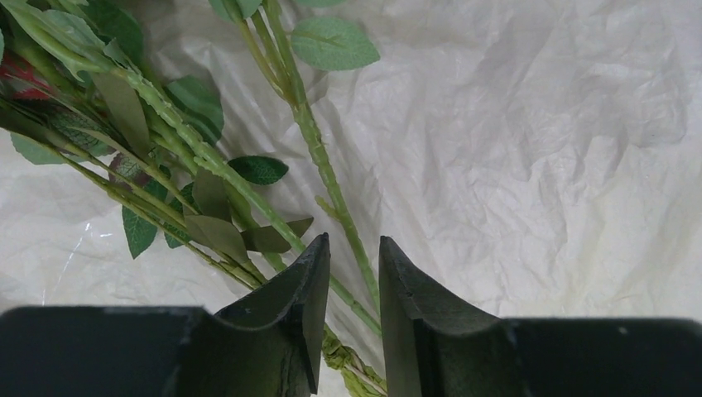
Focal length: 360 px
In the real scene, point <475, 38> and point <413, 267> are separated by 104 millimetres, point to point.
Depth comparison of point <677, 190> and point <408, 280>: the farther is point <677, 190>.
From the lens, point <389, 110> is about 156 millimetres away.
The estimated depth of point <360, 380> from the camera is 166 millimetres.
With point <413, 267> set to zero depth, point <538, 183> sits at 51 millimetres.
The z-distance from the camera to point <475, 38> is 151 millimetres.
